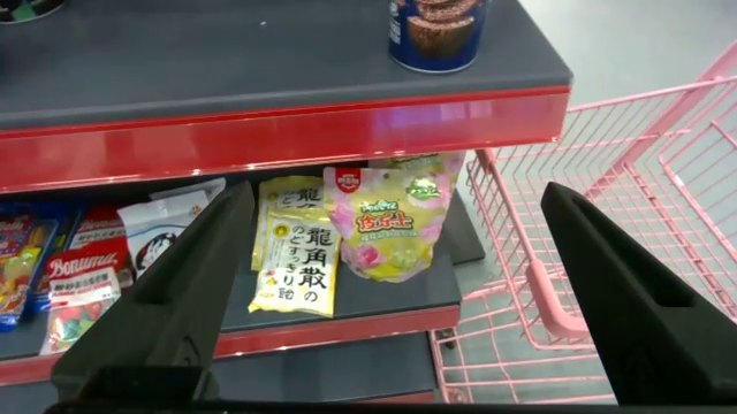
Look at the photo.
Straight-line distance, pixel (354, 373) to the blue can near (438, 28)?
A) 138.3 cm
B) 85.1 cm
B
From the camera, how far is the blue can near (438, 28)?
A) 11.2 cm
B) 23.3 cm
B
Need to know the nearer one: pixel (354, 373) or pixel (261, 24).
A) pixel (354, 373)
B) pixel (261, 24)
B
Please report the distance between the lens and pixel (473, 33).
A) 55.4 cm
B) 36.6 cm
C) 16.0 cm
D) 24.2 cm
D
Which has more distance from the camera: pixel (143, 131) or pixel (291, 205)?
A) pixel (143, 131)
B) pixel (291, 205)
B
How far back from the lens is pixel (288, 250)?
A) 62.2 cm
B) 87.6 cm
A
